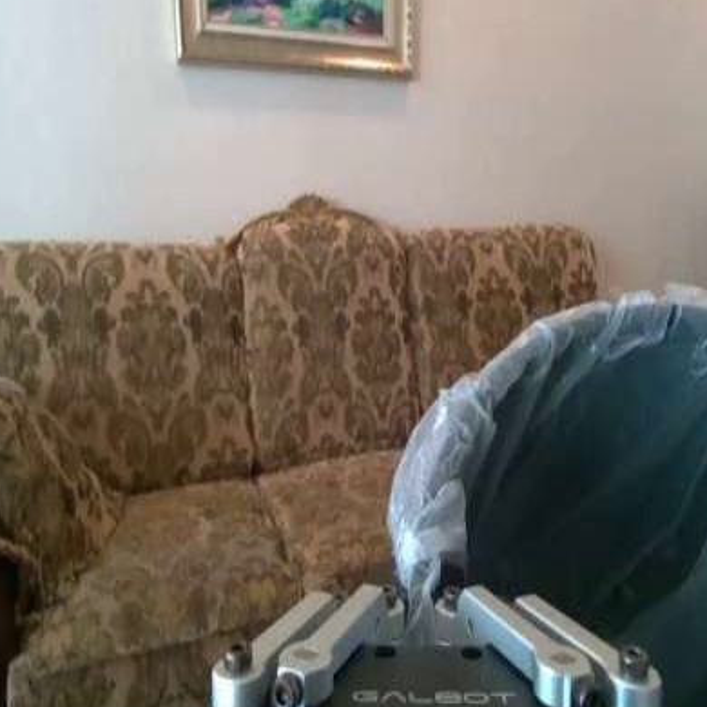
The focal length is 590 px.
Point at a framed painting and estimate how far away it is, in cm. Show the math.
Pixel: (258, 4)
Edges: (178, 9), (412, 9)
Size in the image = 412 - 178 = 234 px
Actual size: about 78.8 cm
Distance from the camera = focal length * actual size / size in the image = 590 * 78.8 / 234 = 198.7 cm
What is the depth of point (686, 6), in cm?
256.3
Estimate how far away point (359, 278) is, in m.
1.836
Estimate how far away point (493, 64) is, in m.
2.252
